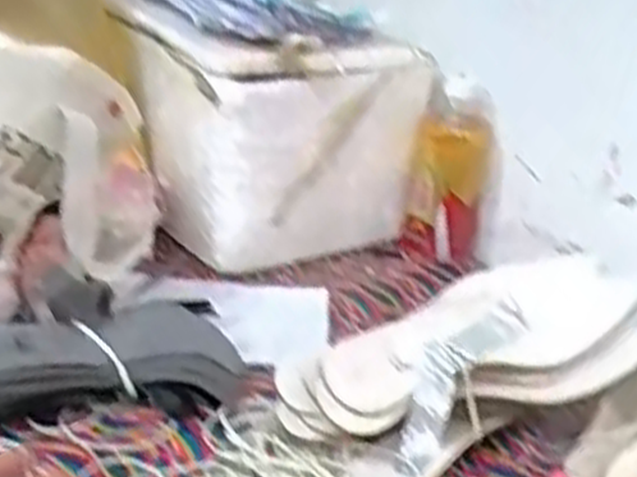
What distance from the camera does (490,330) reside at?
0.76 metres

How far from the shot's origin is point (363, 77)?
954mm

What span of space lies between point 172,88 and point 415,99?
0.26m

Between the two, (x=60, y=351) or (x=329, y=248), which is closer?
(x=60, y=351)

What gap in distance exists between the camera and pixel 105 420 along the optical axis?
0.70 m

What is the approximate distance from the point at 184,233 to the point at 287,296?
0.14 metres

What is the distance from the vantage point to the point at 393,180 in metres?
1.03

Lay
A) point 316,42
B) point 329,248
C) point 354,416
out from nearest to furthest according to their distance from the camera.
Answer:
point 354,416 → point 316,42 → point 329,248

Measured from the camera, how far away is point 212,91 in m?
0.90

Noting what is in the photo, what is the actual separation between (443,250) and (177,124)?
1.002 ft

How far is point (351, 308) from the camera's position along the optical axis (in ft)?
3.02

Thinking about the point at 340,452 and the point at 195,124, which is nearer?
the point at 340,452

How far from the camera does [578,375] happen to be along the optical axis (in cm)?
72.9

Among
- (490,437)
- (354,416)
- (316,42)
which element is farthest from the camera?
(316,42)

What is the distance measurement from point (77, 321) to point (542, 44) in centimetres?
55.1

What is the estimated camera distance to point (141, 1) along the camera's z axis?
1077 mm

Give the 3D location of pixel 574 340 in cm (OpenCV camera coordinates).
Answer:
(20.4, 8.1, 77.3)

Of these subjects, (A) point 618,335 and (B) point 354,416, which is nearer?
(B) point 354,416

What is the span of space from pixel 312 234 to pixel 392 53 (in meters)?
0.20

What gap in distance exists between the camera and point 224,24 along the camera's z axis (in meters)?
0.90

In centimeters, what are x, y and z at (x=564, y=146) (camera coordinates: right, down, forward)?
(24.2, -9.0, 95.5)

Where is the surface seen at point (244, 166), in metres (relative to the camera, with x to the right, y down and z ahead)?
(-0.070, -0.068, 0.925)

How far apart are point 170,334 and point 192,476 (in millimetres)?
118
